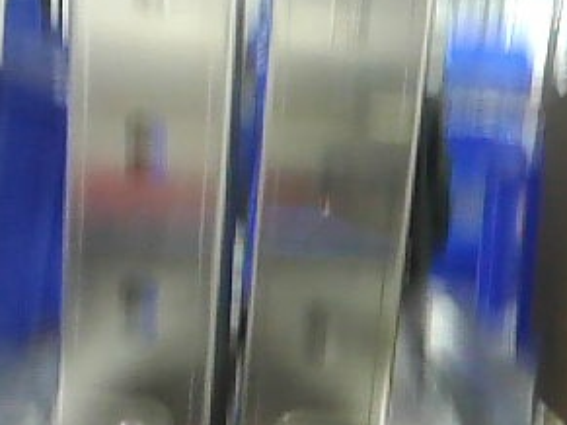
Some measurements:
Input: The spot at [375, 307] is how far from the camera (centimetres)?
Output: 29.8cm.
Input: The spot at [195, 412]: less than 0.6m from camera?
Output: Yes.
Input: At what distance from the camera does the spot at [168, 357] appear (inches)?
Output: 11.7in.
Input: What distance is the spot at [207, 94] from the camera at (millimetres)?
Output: 271mm.
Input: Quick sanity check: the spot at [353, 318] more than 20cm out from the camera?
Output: Yes.
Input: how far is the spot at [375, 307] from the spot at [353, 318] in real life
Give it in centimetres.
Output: 0.8cm.
